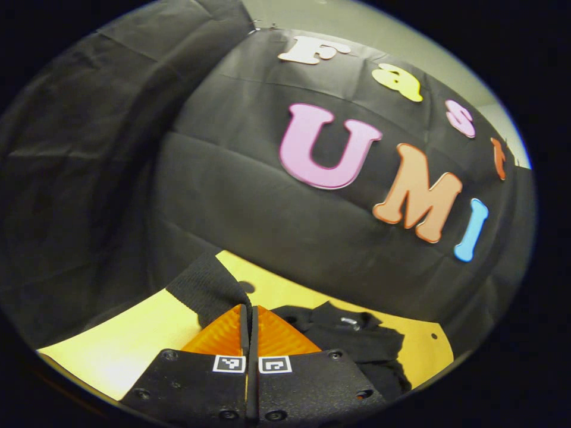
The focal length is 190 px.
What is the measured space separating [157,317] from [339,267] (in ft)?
1.868

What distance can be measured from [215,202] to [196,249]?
0.216 m

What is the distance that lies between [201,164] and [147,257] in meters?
0.536

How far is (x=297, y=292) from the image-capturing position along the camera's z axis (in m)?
0.531

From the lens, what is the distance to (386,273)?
2.006 ft

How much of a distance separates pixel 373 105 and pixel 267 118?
0.434 m

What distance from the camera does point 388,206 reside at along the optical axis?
0.577 metres

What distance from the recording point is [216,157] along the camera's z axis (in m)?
0.609

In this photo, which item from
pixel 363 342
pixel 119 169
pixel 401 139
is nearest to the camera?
pixel 363 342

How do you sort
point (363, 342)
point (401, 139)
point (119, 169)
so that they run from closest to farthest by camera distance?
point (363, 342)
point (119, 169)
point (401, 139)

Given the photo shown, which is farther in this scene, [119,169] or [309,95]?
[309,95]

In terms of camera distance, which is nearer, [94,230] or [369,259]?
[94,230]

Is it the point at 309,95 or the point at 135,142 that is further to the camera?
the point at 309,95

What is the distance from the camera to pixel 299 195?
1.955 ft

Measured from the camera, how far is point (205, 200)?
61.4 centimetres

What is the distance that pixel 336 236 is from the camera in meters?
0.605

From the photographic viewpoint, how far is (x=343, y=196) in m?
0.591

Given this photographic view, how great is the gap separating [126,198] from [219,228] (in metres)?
0.374

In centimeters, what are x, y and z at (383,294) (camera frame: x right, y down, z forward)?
(40.9, 35.5, 61.9)

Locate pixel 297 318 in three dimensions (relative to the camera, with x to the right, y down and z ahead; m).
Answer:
(0.039, 0.272, 0.375)

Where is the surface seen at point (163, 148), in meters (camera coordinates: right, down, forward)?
(-0.464, -0.299, 0.585)

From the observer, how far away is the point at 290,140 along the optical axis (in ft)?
1.995

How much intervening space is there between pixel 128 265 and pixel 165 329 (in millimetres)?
594
